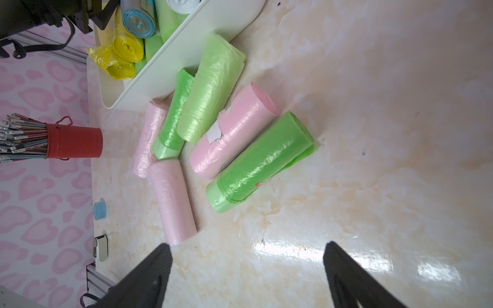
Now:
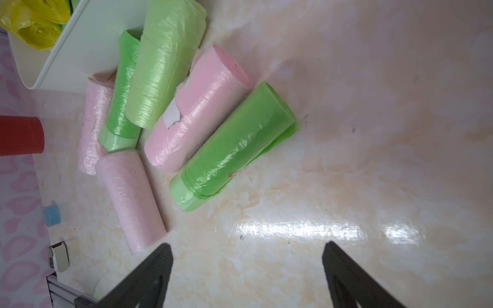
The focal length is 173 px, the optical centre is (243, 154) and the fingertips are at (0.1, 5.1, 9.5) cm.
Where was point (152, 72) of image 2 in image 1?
[201, 100]
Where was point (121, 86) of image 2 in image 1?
[174, 109]
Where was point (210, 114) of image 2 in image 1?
[244, 134]
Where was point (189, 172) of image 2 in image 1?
[224, 180]
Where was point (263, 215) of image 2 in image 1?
[283, 222]
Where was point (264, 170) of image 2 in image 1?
[286, 182]
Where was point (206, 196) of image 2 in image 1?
[235, 201]
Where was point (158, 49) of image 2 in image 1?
[208, 84]
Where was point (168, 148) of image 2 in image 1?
[209, 159]
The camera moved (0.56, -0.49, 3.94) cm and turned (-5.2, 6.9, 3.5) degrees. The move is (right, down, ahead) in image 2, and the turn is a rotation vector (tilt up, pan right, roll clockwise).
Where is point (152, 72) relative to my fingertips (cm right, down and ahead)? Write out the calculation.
In image 1: (201, 100)
Lens distortion: small
With the camera's turn undone = (201, 100) rotated by (5.2, -6.9, -3.5) degrees = (172, 83)
Shift in x = 172 − 152 = 20 px
Pixels from centre = 172 − 243 = -71 px
Depth = (focal length × move right − pixels from centre × move ahead) / shift = (173 × 0.56 − (-71) × 3.94) / 20 = (96.88 − (-279.74)) / 20 = 376.62 / 20 = 18.8 cm
Right of the camera ≈ -9.9 cm
Down from the camera ≈ -8.4 cm
Offset = (right, down, depth) − fingertips = (-9.9, -8.4, 18.8) − (0.1, 5.1, 9.5) = (-10.0, -13.5, 9.3) cm
Is that point where the fingertips would close? no
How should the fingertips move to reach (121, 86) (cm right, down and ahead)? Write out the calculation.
In image 1: (174, 109)
Lens distortion: small
With the camera's turn undone = (174, 109) rotated by (5.2, -6.9, -3.5) degrees = (143, 94)
Shift in x = 143 − 121 = 22 px
Pixels from centre = 143 − 243 = -100 px
Depth = (focal length × move right − pixels from centre × move ahead) / shift = (173 × 0.56 − (-100) × 3.94) / 22 = (96.88 − (-394)) / 22 = 490.88 / 22 = 22.3 cm
Right of the camera ≈ -15.9 cm
Down from the camera ≈ -8.1 cm
Offset = (right, down, depth) − fingertips = (-15.9, -8.1, 22.3) − (0.1, 5.1, 9.5) = (-16.0, -13.2, 12.8) cm
Is that point where the fingertips would close? no
